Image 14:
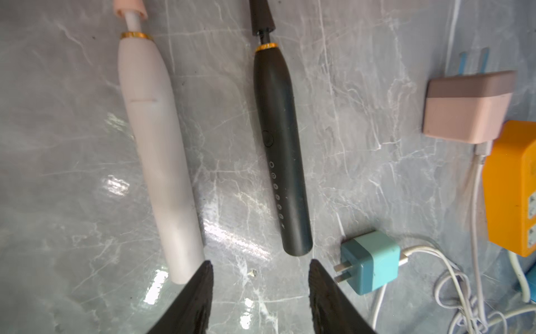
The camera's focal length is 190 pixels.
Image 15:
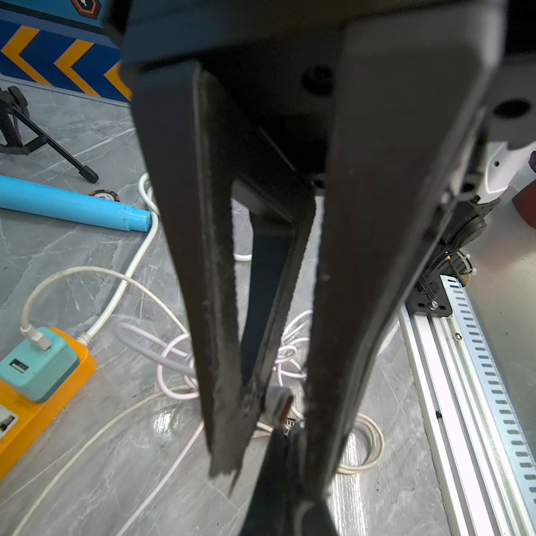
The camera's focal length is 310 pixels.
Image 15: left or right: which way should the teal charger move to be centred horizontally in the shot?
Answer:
right
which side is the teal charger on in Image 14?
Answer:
right
